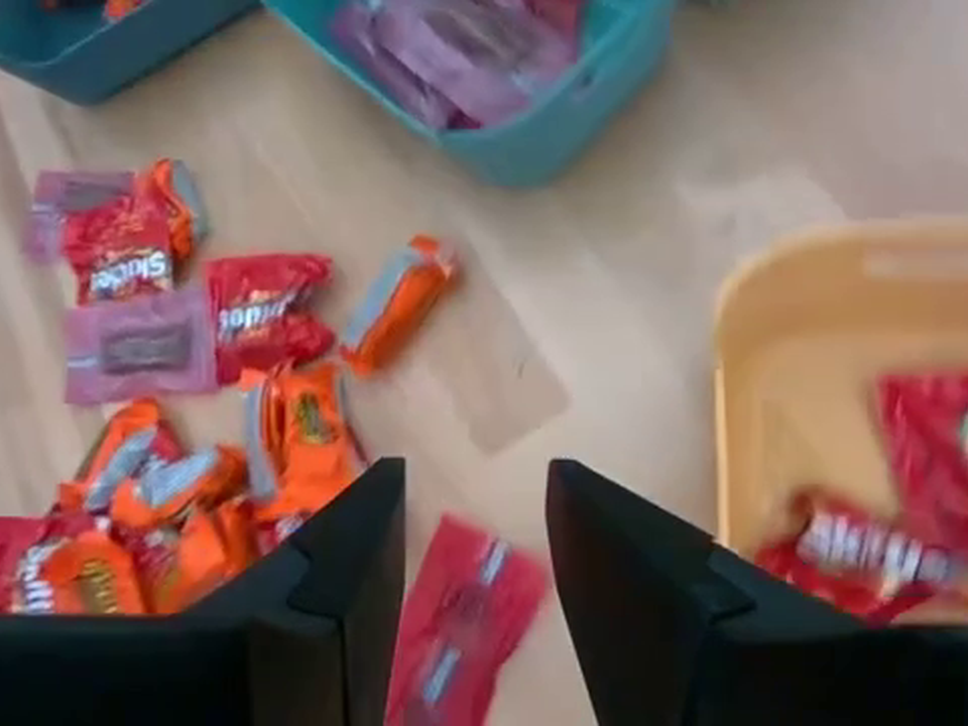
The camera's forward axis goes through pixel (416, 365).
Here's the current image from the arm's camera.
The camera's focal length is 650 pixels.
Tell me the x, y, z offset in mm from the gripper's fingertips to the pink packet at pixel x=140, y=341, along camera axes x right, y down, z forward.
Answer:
-176, -34, 273
